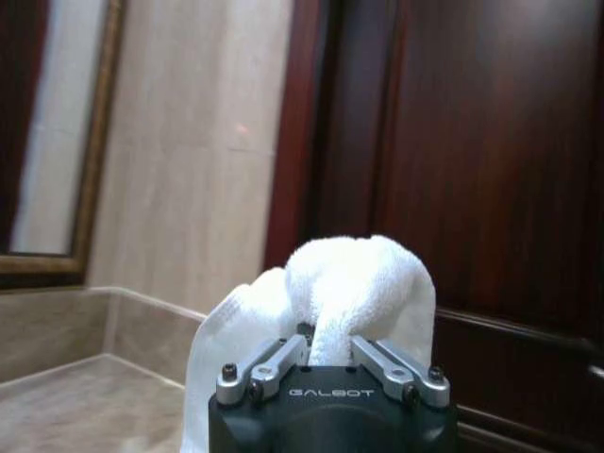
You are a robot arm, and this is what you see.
Camera-to-pixel 138,110 range, in cm? Approx. 78.9 cm
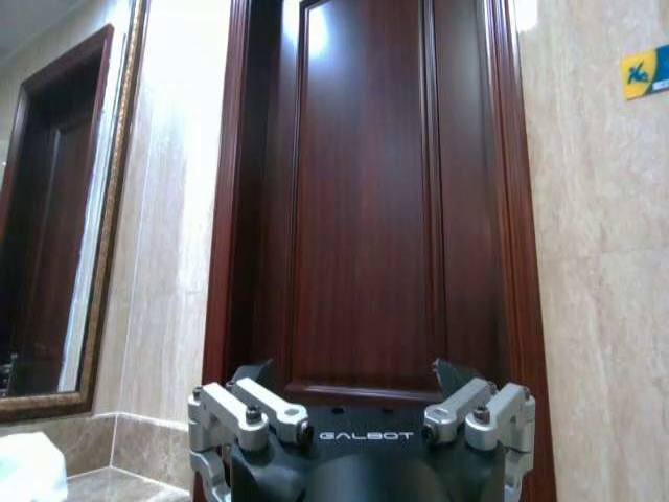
Camera-to-pixel 104,98 range, in cm? Approx. 144.5 cm
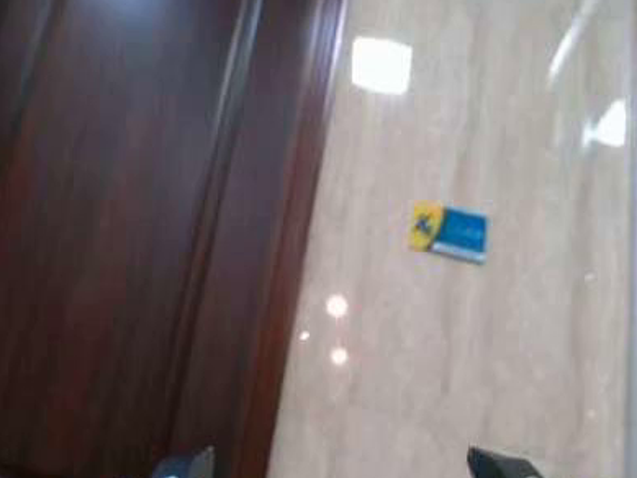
Camera-to-pixel 588,398 range, in cm? Approx. 76.6 cm
